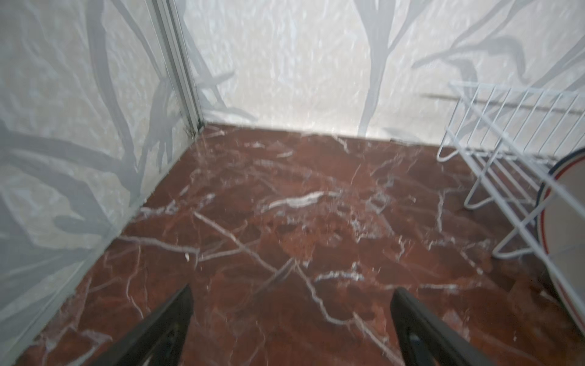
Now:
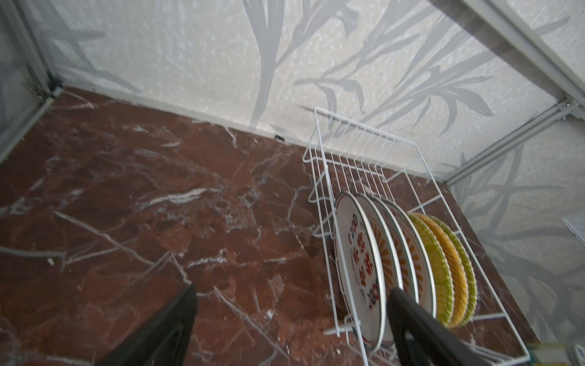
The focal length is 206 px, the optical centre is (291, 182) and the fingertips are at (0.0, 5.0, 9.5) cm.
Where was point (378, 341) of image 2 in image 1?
out of view
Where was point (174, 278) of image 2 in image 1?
[301, 293]
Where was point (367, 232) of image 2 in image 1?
out of view
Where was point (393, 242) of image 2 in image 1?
out of view
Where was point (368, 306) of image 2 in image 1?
out of view
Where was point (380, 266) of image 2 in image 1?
out of view
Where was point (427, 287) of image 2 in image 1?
out of view
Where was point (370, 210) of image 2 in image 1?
out of view
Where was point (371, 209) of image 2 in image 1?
out of view
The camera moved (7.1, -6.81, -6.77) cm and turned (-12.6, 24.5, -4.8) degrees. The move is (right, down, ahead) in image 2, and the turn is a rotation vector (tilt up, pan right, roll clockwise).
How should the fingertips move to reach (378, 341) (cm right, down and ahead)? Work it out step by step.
Match in image 1: out of view, so can't triangulate
Depth by eye ~ 23.6 cm
Right of the camera ~ 10.0 cm
Down from the camera ~ 17.1 cm
Offset = (right, down, depth) - fingertips = (10.0, 17.1, 23.6) - (0.0, 5.0, 9.5) = (10.0, 12.1, 14.1) cm
Between the fingers? no
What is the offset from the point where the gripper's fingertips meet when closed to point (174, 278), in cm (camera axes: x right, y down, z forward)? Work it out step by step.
Match in image 1: (301, 293)
Lens distortion: small
Corrected for the turn = (301, 293) rotated by (12.6, -24.5, 4.8) degrees = (204, 242)
Disparity in y = 242 - 278 = -36 px
Pixels from centre = 242 - 182 = 60 px
Depth = (focal length * move down - pixels from centre * move ahead) / disparity = (206 * (-6.81) - 60 * (-6.77)) / (-36) = (-1402.86 - (-406.2)) / (-36) = -996.66 / (-36) = 27.7 cm
Right of the camera ~ -15.8 cm
Down from the camera ~ 12.1 cm
Offset = (right, down, depth) - fingertips = (-15.8, 12.1, 27.7) - (0.0, 5.0, 9.5) = (-15.8, 7.1, 18.2) cm
Between the fingers? no
